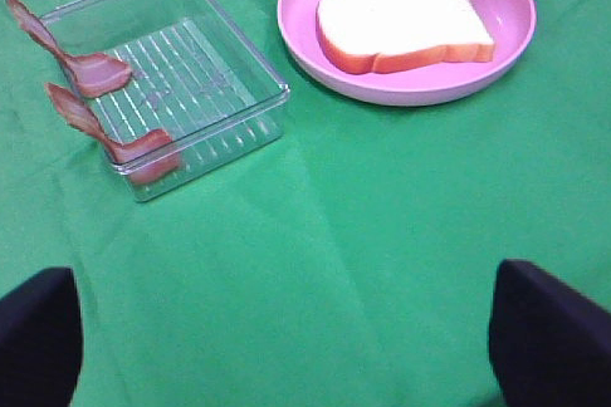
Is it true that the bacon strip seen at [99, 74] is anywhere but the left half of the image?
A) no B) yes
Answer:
A
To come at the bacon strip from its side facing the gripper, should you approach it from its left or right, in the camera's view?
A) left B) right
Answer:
B
